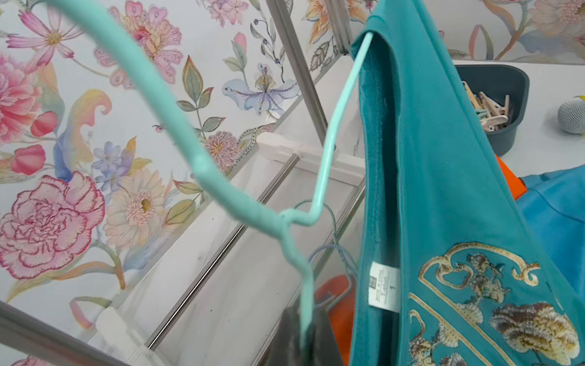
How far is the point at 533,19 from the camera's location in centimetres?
59.1

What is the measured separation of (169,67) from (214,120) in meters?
0.139

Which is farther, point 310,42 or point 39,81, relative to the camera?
point 310,42

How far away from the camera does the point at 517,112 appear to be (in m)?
0.482

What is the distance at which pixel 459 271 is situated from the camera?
0.223 meters

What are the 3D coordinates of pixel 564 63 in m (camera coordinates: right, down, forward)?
(0.547, -0.224, 0.611)

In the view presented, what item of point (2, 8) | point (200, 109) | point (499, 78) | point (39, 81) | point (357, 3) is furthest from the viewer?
point (357, 3)

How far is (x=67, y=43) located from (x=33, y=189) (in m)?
0.207

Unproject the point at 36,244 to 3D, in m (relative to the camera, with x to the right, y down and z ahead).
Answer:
(-0.385, 0.083, 0.529)

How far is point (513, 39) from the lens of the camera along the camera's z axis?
0.639m

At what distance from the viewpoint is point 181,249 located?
617 mm

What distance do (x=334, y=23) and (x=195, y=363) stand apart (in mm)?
786

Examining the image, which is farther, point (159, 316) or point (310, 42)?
point (310, 42)

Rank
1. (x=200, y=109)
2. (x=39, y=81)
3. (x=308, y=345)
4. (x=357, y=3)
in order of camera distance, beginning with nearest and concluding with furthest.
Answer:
(x=308, y=345) < (x=39, y=81) < (x=200, y=109) < (x=357, y=3)

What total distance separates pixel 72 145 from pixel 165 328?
0.973 ft

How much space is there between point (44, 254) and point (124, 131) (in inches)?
8.29

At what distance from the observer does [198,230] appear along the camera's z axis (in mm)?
631

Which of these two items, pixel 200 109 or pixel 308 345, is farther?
pixel 200 109

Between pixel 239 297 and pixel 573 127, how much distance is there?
53.2cm

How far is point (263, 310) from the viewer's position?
1.576 ft

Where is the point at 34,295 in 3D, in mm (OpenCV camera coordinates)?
(-395, 159, 547)

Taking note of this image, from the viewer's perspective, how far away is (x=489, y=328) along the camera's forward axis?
225 mm

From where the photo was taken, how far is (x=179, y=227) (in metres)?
0.691
